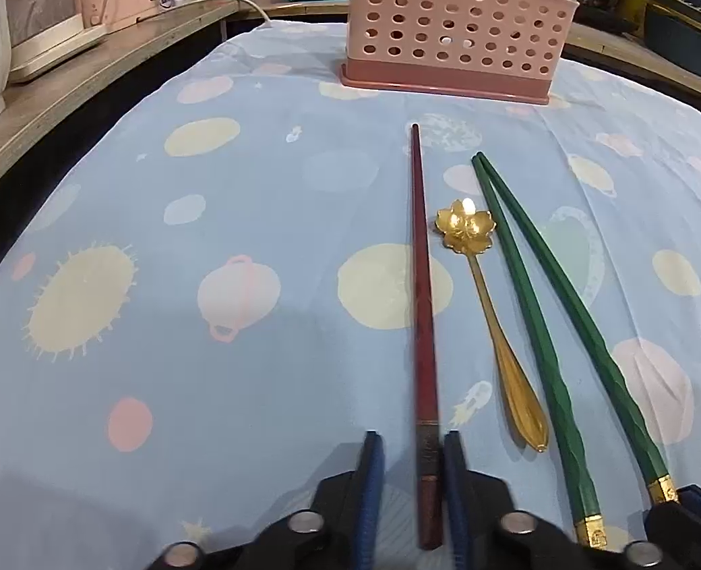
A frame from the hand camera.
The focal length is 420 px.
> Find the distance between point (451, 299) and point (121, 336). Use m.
0.136
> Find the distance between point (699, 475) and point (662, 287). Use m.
0.100
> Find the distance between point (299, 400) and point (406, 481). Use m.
0.044
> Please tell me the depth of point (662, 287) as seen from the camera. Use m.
0.166
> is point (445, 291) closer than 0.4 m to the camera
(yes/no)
Yes.
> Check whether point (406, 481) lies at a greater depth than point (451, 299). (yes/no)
No.
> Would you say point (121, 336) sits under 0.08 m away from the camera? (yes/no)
No.
